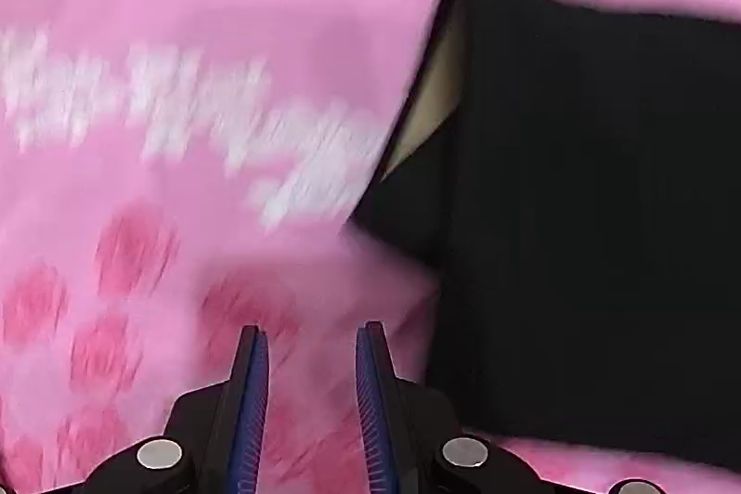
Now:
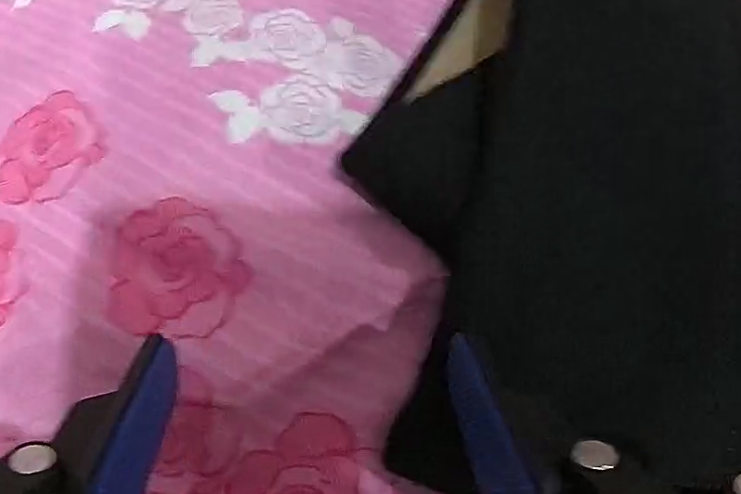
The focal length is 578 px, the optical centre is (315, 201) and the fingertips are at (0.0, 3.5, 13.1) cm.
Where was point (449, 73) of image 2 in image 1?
[423, 135]
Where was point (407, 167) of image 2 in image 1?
[403, 211]
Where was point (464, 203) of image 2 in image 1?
[443, 230]
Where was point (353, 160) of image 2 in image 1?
[361, 216]
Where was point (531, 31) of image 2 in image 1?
[477, 90]
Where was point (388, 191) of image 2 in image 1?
[392, 233]
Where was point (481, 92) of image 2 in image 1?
[446, 142]
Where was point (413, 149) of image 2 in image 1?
[407, 196]
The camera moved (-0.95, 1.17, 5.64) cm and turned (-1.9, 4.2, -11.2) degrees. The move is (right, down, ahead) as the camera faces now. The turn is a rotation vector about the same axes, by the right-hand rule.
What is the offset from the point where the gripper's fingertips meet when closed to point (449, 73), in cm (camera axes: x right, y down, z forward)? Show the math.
In image 1: (423, 135)
Lens distortion: small
Without the rotation = (423, 135) rotated by (1.9, -4.2, 11.2) degrees = (393, 134)
Parallax in y = 134 - 73 = 61 px
Pixels from centre = 134 - 201 = -67 px
Depth = (focal length * move down - pixels from centre * move ahead) / parallax = (578 * 1.17 - (-67) * 5.64) / 61 = (676.26 - (-377.88)) / 61 = 1054.14 / 61 = 17.3 cm
Right of the camera: about 4.2 cm
Down from the camera: about -4.0 cm
From the fingertips = (right, down, depth) - fingertips = (4.2, -4.0, 17.3) - (0.0, 3.5, 13.1) = (4.2, -7.5, 4.2) cm
Between the fingers? no
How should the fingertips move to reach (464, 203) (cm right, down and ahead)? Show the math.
In image 1: (443, 230)
Lens distortion: small
Without the rotation = (443, 230) rotated by (1.9, -4.2, 11.2) degrees = (393, 231)
Parallax in x = 393 - 464 = -71 px
Pixels from centre = 393 - 315 = 78 px
Depth = (focal length * move right - pixels from centre * move ahead) / parallax = (578 * (-0.95) - 78 * 5.64) / (-71) = (-549.1 - 439.92) / (-71) = -989.02 / (-71) = 13.9 cm
Right of the camera = (x - centre x) * depth / focal length = (464 - 315) * 13.9 / 578 = 3.6 cm
Down from the camera = (y - centre y) * depth / focal length = (203 - 201) * 13.9 / 578 = 0.0 cm
From the fingertips = (right, down, depth) - fingertips = (3.6, 0.0, 13.9) - (0.0, 3.5, 13.1) = (3.6, -3.5, 0.8) cm
Between the fingers? no
